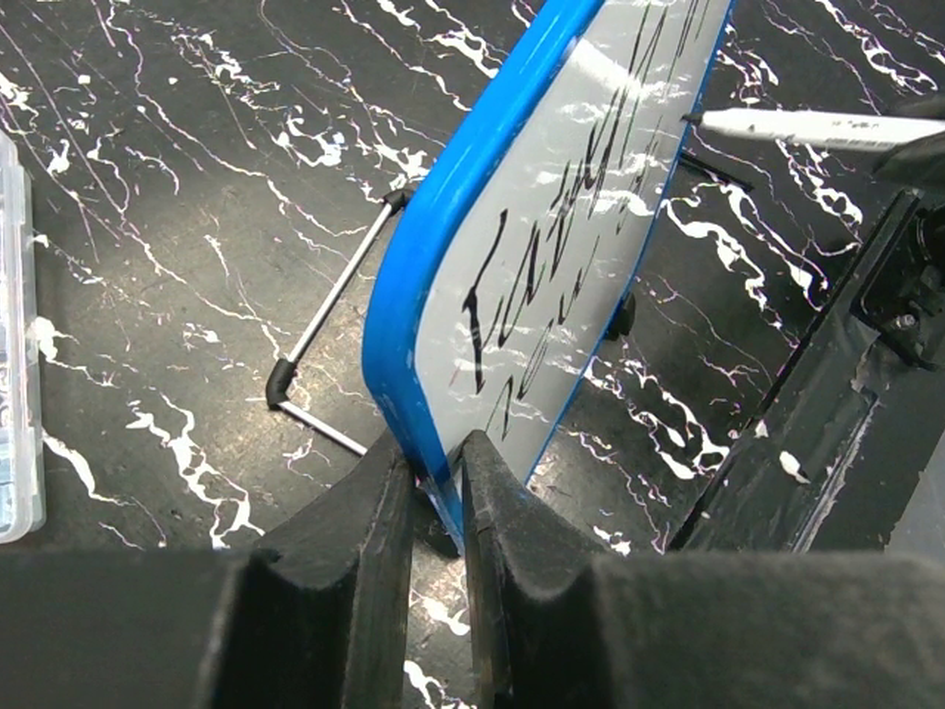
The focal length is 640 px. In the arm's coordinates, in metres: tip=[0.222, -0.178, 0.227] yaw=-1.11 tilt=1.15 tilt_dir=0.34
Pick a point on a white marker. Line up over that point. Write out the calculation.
White marker: at (846, 132)
Going straight down, the gripper lands at: (435, 436)
Offset right in the image ≈ 0.137 m
Offset up in the image ≈ 0.103 m
Image right, in the arm's axes = (cos(yaw), sin(yaw)) = (cos(-1.11), sin(-1.11)) = (0.445, -0.896)
Image up, in the arm's axes = (-sin(yaw), cos(yaw)) = (0.896, 0.445)
Move = offset right × image right + offset up × image up = 0.137 × (0.445, -0.896) + 0.103 × (0.896, 0.445) = (0.153, -0.077) m
Goal = tip + move = (0.222, -0.178) + (0.153, -0.077) = (0.375, -0.255) m
Distance to move = √(0.153² + (-0.077)²) = 0.171 m
Lined up to begin with (within 0.02 m)? 0.171 ≥ 0.02, so no
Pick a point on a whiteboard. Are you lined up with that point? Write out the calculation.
Whiteboard: at (446, 333)
Going straight down, the gripper lands at: (435, 436)
Offset right in the image ≈ -0.013 m
Offset up in the image ≈ 0.005 m
Image right, in the arm's axes = (cos(yaw), sin(yaw)) = (cos(-1.11), sin(-1.11)) = (0.445, -0.896)
Image up, in the arm's axes = (-sin(yaw), cos(yaw)) = (0.896, 0.445)
Move = offset right × image right + offset up × image up = -0.013 × (0.445, -0.896) + 0.005 × (0.896, 0.445) = (-0.001, 0.014) m
Goal = tip + move = (0.222, -0.178) + (-0.001, 0.014) = (0.221, -0.164) m
Distance to move = √((-0.001)² + 0.014²) = 0.014 m
Lined up (within 0.02 m)? 0.014 < 0.02, so yes
